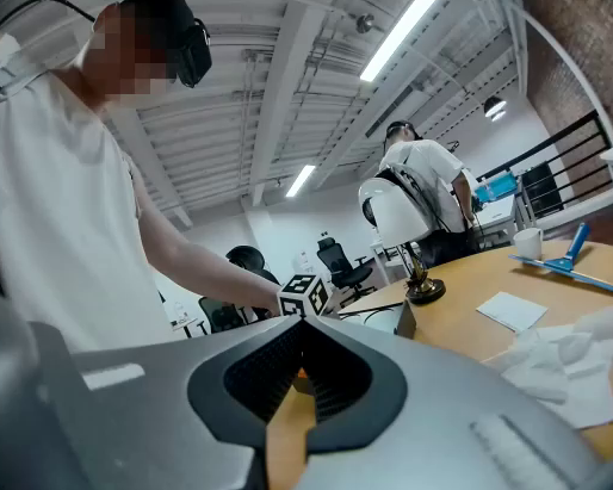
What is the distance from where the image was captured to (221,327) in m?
2.032

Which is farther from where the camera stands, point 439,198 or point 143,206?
point 439,198

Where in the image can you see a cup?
(527, 243)

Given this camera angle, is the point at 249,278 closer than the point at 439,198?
Yes

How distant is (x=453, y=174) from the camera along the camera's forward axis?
2.441 ft

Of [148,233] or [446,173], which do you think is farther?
[446,173]

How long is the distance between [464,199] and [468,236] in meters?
0.212

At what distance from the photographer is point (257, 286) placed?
1.098 feet

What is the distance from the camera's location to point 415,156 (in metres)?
0.848

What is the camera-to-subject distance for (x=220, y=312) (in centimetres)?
205.2

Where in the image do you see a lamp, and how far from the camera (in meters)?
(415,268), 0.523 meters

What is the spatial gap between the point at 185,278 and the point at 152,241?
0.093 meters

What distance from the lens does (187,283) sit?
30.9 centimetres

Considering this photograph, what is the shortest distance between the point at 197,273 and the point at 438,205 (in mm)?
1135

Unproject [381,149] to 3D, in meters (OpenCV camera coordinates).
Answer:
(1.715, -2.171, 3.615)

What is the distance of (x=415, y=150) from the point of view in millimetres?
839

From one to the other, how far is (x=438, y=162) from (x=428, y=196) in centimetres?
19.3

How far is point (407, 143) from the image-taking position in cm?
88.5

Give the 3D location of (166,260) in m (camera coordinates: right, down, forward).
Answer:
(-0.262, 0.033, 0.289)
